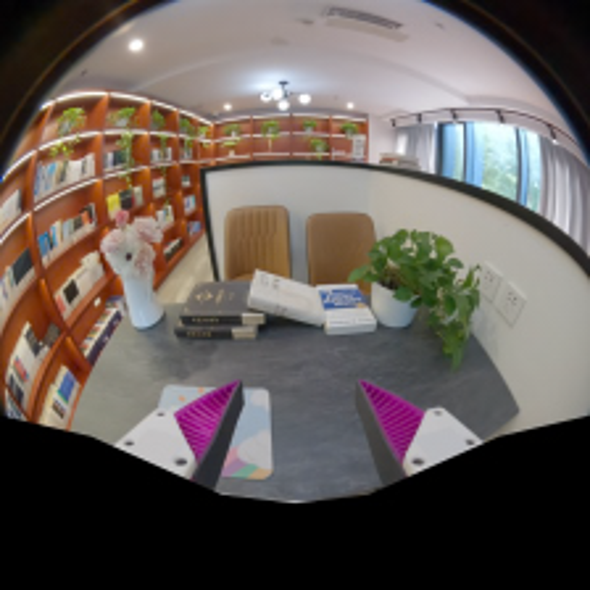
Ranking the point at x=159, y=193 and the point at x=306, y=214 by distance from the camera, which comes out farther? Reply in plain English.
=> I'd go with the point at x=159, y=193.
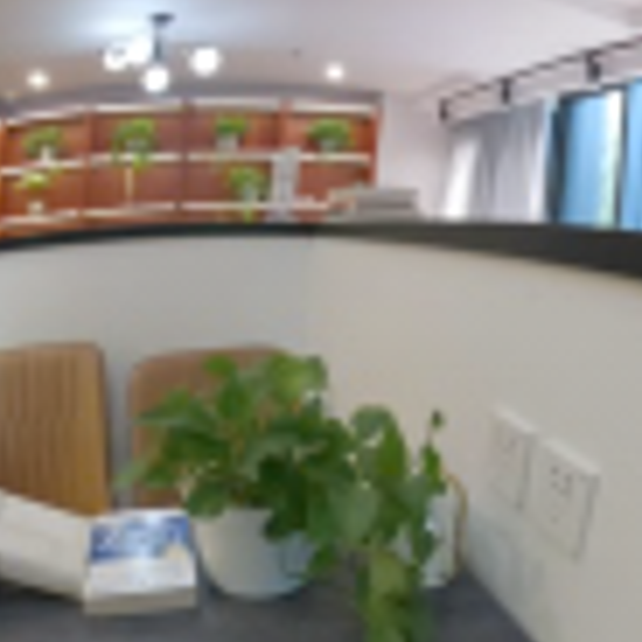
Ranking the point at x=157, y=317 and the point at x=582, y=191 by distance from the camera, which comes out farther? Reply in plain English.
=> I'd go with the point at x=582, y=191.
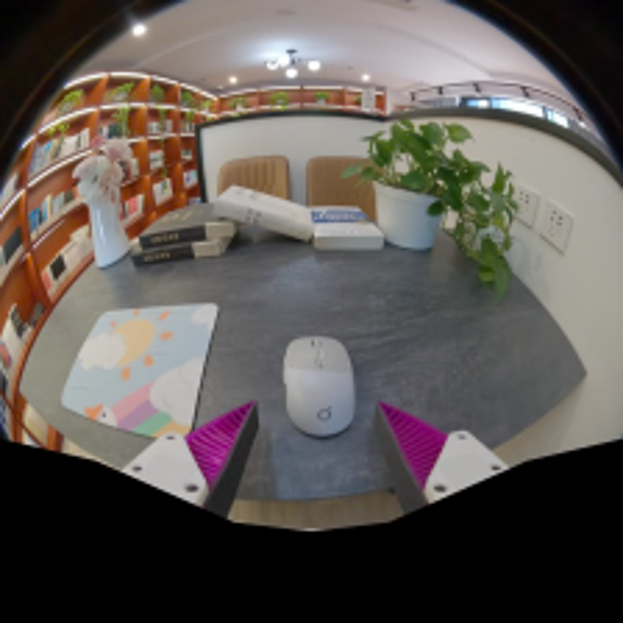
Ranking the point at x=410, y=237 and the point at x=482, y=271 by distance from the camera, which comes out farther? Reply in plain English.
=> I'd go with the point at x=410, y=237.
